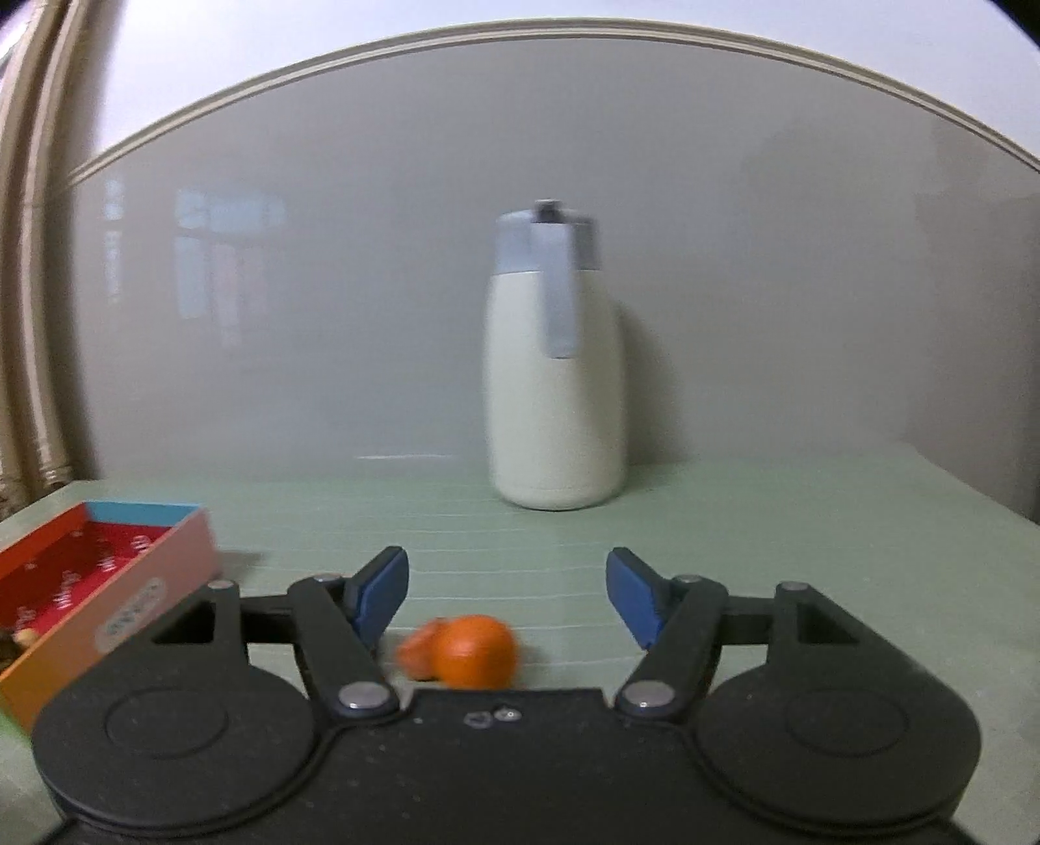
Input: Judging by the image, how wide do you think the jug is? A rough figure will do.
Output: 12 cm
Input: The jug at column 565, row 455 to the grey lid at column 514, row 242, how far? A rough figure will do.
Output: 19 cm
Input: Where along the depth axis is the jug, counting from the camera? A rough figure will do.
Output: 42 cm
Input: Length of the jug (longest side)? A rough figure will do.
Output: 27 cm
